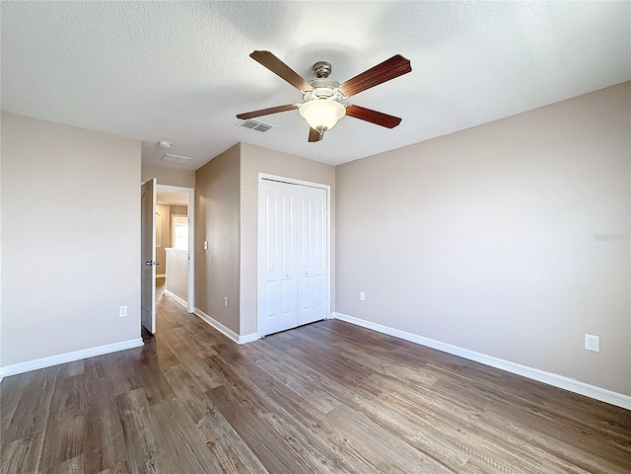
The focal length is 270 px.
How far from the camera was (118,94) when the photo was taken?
221 centimetres

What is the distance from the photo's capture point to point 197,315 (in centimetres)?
447

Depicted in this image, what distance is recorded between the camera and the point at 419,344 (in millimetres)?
3334

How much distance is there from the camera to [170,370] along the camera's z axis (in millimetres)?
2639

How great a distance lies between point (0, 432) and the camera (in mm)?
1783

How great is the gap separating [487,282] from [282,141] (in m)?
2.79

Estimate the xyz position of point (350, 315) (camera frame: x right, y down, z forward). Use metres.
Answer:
(0.55, 1.22, 4.22)

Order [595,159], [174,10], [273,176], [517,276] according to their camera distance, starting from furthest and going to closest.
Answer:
[273,176] > [517,276] > [595,159] > [174,10]

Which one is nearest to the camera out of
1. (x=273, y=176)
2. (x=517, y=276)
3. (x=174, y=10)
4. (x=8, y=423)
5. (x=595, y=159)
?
(x=174, y=10)

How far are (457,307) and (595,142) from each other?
189 centimetres

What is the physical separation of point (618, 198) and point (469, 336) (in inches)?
68.4

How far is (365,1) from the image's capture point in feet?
4.52

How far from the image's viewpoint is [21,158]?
261 cm

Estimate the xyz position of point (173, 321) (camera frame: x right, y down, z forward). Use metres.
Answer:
(-2.19, 1.30, 4.16)

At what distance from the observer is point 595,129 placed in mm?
2203

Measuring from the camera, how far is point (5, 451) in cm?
162

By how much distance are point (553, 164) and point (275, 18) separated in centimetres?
257

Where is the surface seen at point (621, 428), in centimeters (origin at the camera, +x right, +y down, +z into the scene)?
(210, 131, 186)

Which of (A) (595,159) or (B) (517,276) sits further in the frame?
(B) (517,276)

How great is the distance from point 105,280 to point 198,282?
1.53 metres

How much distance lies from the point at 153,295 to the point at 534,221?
4.42m

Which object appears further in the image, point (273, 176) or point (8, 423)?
point (273, 176)

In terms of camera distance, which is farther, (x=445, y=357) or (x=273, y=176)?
(x=273, y=176)
